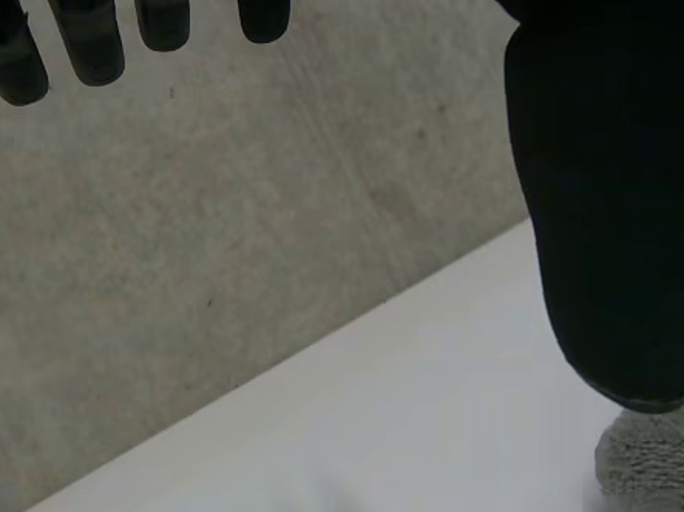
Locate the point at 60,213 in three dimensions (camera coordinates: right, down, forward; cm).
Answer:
(-29.4, -4.5, 61.2)

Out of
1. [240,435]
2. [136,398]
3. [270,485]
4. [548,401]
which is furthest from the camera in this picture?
[136,398]

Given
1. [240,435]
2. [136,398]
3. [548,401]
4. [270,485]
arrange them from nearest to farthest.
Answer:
[548,401], [270,485], [240,435], [136,398]

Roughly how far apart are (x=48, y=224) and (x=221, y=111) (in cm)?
21.9

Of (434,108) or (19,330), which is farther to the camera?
(434,108)

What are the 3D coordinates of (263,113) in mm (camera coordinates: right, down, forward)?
(-88, -157, 667)

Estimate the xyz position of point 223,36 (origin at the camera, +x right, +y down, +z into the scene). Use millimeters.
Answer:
(-129, -237, 649)

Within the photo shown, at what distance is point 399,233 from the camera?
0.72 meters

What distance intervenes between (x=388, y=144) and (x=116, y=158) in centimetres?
30.4

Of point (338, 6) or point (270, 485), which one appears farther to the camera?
point (338, 6)

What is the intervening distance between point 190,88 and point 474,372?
416 mm

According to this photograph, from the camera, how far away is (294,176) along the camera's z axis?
26.83 inches

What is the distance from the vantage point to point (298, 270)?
69.0 centimetres

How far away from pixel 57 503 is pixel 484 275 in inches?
19.80

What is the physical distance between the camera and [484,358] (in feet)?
1.55

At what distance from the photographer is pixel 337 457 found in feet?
1.41

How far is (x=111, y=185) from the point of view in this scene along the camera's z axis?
2.051ft

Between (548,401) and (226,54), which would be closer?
(548,401)

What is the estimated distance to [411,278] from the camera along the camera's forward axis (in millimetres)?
729

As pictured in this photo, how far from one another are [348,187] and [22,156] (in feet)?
1.15

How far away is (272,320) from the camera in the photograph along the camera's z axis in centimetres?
68.5

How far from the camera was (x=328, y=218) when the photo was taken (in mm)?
696

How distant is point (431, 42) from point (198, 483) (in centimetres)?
54.0
